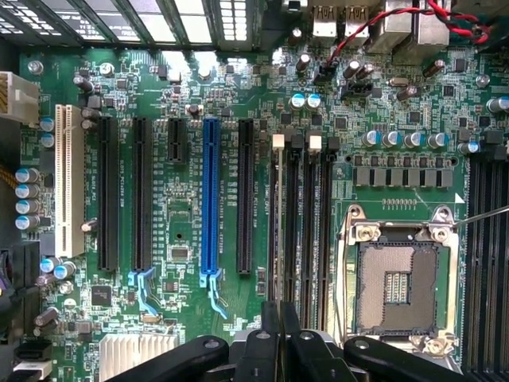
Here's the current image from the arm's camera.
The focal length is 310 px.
> Width across the empty CPU socket, please.
(1) 12 millimeters
(2) 24 millimeters
(3) 6 millimeters
(4) 48 millimeters
4
> please estimate depth for the green motherboard
(1) 185 millimeters
(2) 86 millimeters
(3) 271 millimeters
(4) 126 millimeters
1
> Depth of the empty CPU socket from the viewer?
(1) 363 millimeters
(2) 104 millimeters
(3) 195 millimeters
3
